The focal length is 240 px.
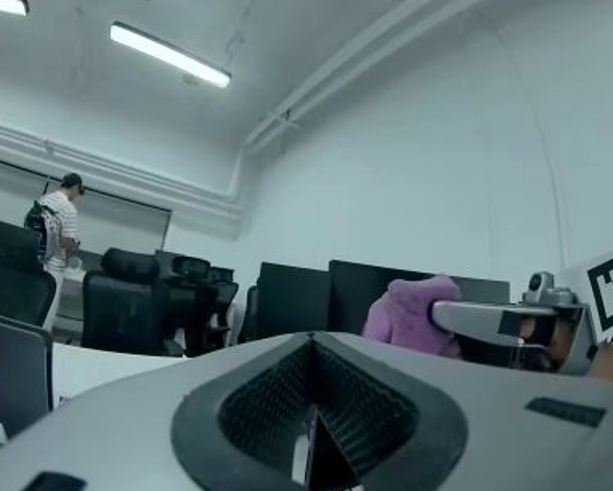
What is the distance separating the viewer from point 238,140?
3567 mm

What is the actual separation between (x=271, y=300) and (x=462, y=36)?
2.110m

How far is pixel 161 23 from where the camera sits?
5.651ft

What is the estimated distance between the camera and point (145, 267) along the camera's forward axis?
136.5 cm

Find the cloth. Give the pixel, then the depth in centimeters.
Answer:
(405, 313), 21.7 centimeters

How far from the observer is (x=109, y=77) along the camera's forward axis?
231.5cm

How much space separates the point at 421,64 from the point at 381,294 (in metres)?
2.023

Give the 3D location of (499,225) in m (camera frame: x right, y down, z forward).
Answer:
(0.959, -0.076, 1.010)

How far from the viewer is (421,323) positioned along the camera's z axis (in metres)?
0.212

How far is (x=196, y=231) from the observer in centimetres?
338.4

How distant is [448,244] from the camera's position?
1.235 m

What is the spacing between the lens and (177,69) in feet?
7.697

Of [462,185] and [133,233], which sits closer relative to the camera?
[462,185]

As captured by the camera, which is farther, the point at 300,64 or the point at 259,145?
the point at 259,145

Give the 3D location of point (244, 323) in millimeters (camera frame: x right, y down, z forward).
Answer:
(-590, 754, 2282)

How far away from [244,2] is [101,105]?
7.744ft

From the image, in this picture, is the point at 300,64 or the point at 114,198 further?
the point at 114,198

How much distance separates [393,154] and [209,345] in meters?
2.259
